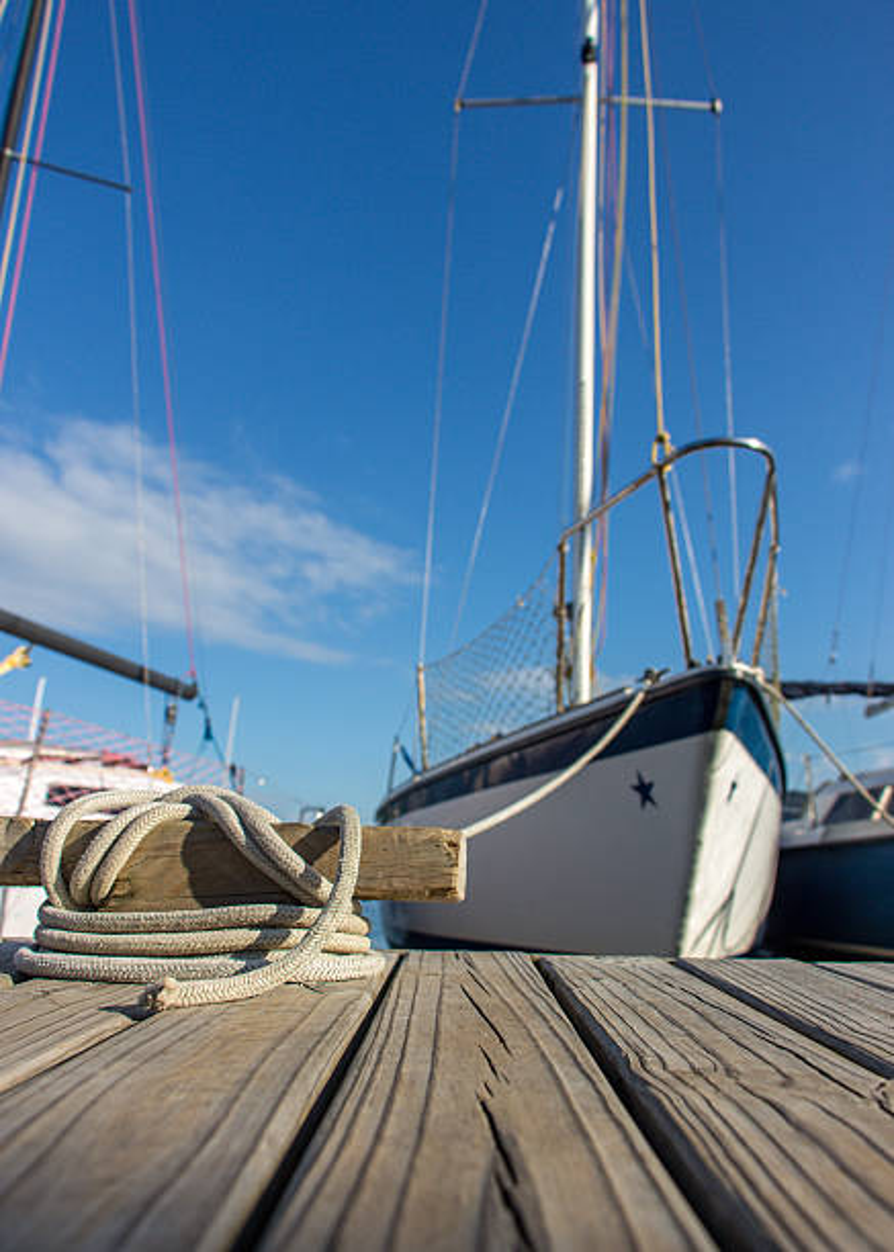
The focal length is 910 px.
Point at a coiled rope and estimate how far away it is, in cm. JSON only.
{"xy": [205, 931], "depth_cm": 61.0}
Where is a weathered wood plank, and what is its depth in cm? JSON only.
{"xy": [477, 1130], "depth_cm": 40.9}
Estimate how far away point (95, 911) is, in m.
0.640
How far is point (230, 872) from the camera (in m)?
0.640
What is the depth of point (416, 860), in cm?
65.6
